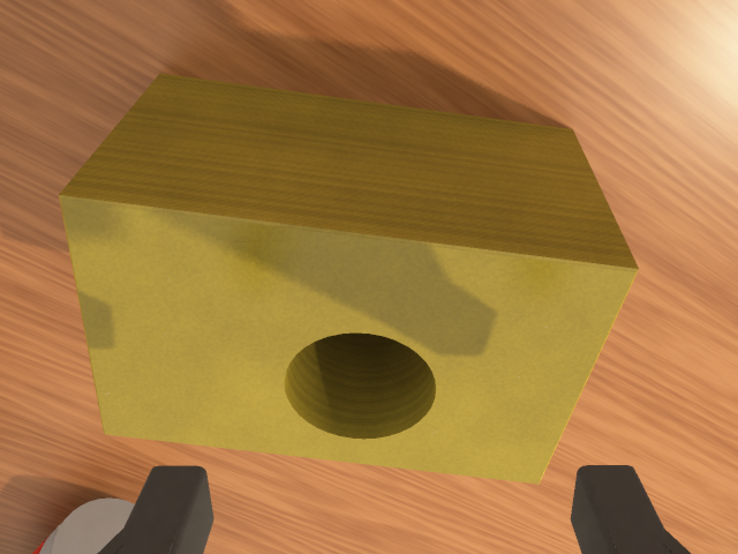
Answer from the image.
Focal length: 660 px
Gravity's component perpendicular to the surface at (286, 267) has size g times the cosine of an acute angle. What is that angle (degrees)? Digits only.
0
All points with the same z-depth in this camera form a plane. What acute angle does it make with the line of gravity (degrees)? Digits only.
53
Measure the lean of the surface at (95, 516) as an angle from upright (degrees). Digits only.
0
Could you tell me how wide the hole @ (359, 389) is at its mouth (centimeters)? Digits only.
3
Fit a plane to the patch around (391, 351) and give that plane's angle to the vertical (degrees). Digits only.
0
